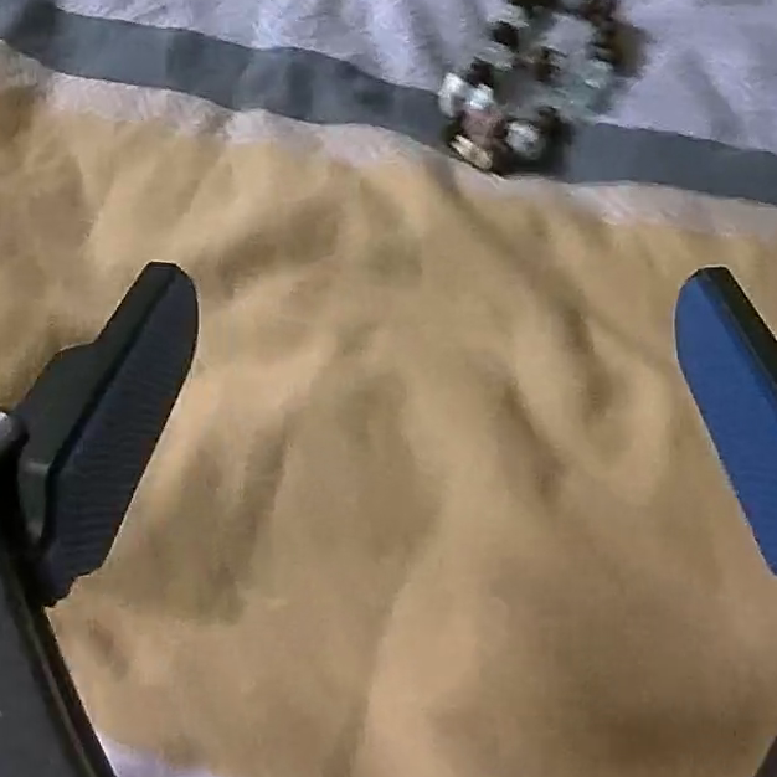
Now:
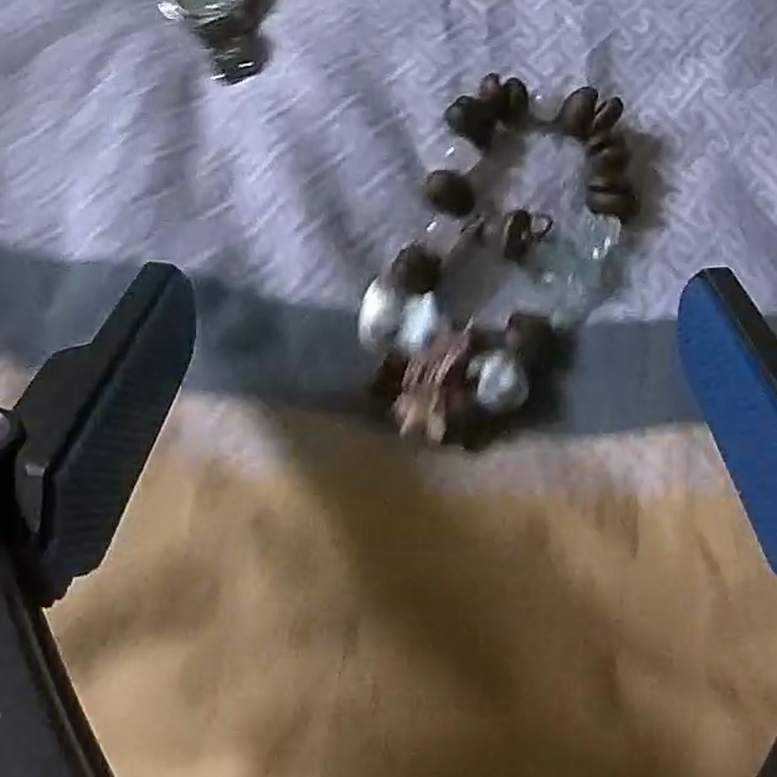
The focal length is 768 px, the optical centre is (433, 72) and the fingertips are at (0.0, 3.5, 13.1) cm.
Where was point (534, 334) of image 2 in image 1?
[550, 118]
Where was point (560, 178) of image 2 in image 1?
[575, 40]
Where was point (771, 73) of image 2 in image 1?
[726, 2]
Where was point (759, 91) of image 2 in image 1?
[713, 9]
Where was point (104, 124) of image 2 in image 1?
out of view
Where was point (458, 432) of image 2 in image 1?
[497, 164]
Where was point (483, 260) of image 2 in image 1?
[521, 76]
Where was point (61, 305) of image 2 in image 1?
[252, 71]
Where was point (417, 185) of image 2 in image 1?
[484, 32]
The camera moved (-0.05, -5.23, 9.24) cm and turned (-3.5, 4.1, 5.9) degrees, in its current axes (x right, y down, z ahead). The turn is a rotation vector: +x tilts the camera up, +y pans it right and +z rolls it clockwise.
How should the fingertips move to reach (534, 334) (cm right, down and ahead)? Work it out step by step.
Same point in image 1: (550, 118)
Lens distortion: small
Corrected for the turn = (550, 118) rotated by (3.5, -4.1, -5.9) degrees = (496, 62)
Parallax in y = 62 - 334 = -272 px
Pixels from centre = 62 - 72 = -10 px
Depth = (focal length × move down - pixels from centre × move ahead) / parallax = (768 × (-5.23) - (-10) × 9.24) / (-272) = (-4016.64 - (-92.4)) / (-272) = -3924.24 / (-272) = 14.4 cm
Right of the camera ≈ 2.0 cm
Down from the camera ≈ 5.2 cm
From the fingertips = (right, down, depth) - fingertips = (2.0, 5.2, 14.4) - (0.0, 3.5, 13.1) = (2.0, 1.7, 1.3) cm
Between the fingers? no
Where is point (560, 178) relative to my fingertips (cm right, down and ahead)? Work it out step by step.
Same point in image 1: (575, 40)
Lens distortion: small
Corrected for the turn = (575, 40) rotated by (3.5, -4.1, -5.9) degrees = (513, -18)
Parallax in y = -18 - 178 = -196 px
Pixels from centre = -18 - 72 = -90 px
Depth = (focal length × move down - pixels from centre × move ahead) / parallax = (768 × (-5.23) - (-90) × 9.24) / (-196) = (-4016.64 - (-831.6)) / (-196) = -3185.04 / (-196) = 16.3 cm
Right of the camera = (x - centre x) × depth / focal length = (560 - 433) × 16.3 / 768 = 2.7 cm
Down from the camera = (y - centre y) × depth / focal length = (178 - 72) × 16.3 / 768 = 2.2 cm
From the fingertips = (right, down, depth) - fingertips = (2.7, 2.2, 16.3) - (0.0, 3.5, 13.1) = (2.7, -1.3, 3.2) cm
Between the fingers? no
